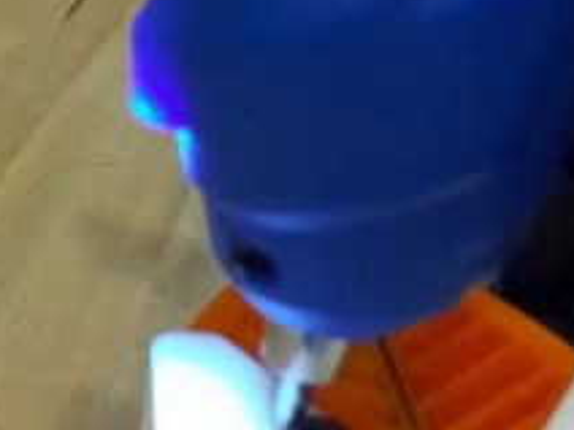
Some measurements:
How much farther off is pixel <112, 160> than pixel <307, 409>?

about 15.6 in

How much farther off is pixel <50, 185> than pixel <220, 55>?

about 15.0 in

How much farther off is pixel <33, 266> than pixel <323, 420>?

about 12.5 in

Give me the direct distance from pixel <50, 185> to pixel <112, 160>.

about 1.6 in

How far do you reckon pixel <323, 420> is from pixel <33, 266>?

about 13.3 in

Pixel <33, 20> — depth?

about 23.6 in

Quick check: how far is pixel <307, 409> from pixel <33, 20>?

about 21.3 in

